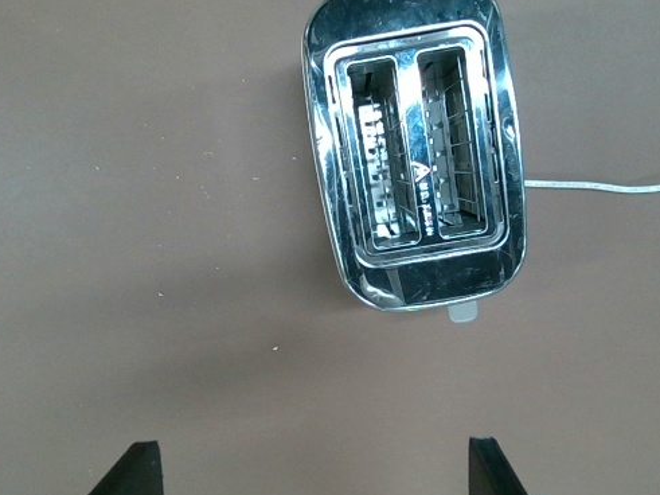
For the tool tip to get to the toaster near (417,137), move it 6 centimetres right, 12 centimetres up and 24 centimetres forward.
